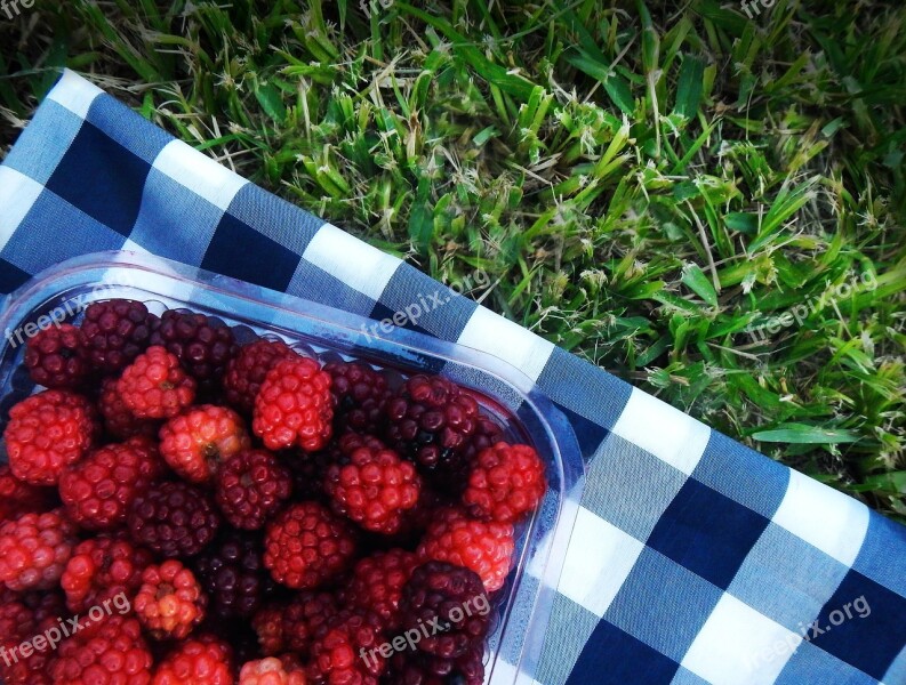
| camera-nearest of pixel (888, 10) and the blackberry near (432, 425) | blackberry near (432, 425) |
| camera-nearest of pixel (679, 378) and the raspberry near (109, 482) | raspberry near (109, 482) |
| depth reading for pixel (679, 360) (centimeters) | 34 |
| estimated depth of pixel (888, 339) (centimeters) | 35 |
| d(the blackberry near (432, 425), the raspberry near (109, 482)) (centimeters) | 7 |
